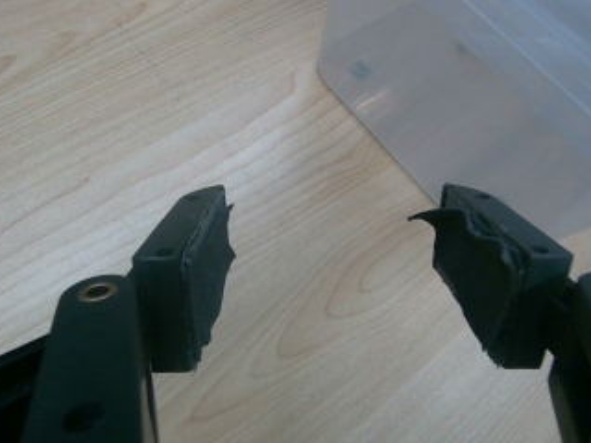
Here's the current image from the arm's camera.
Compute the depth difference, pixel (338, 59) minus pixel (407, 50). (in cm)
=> 4.5
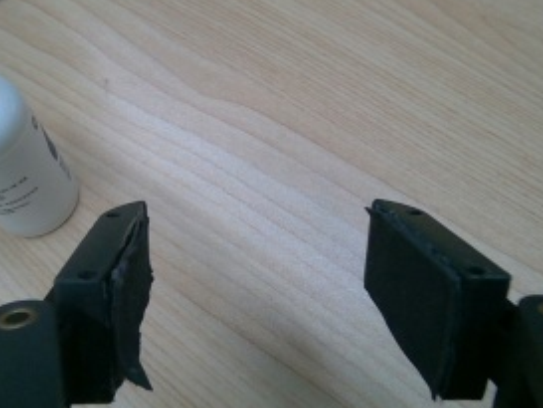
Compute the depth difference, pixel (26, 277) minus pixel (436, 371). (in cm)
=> 5.8
